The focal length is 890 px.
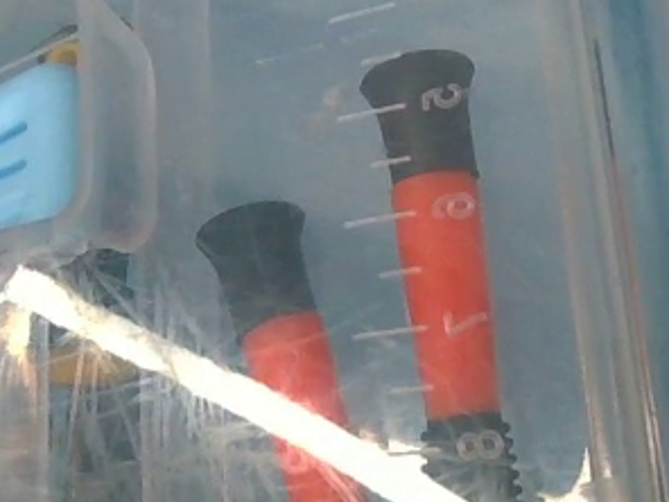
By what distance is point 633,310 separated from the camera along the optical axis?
0.316ft

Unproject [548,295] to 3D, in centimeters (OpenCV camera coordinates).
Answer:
(2.4, 0.5, 10.0)

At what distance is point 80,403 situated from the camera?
0.10 meters

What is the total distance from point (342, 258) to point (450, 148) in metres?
0.02

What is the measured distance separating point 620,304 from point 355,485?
0.04m

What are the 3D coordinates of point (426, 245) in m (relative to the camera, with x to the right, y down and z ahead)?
(0.011, -0.001, 0.110)

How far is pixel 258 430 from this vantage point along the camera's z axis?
107mm

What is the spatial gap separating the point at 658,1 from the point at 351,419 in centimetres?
6.3

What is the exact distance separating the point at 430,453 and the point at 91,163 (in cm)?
5.0

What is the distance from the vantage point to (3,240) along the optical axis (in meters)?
0.10

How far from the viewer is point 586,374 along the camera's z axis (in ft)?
0.31

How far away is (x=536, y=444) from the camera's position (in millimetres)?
96

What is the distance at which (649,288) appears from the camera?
0.317 ft

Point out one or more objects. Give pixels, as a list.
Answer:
- lid [315,26]

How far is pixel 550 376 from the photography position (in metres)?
0.10
